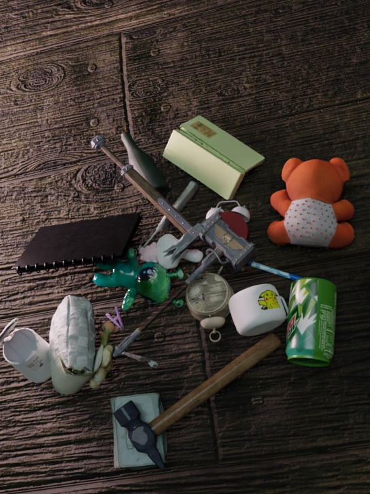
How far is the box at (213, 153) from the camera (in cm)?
130.1
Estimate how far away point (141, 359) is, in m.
1.105
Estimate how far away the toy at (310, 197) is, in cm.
119.9
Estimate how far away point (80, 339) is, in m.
1.131
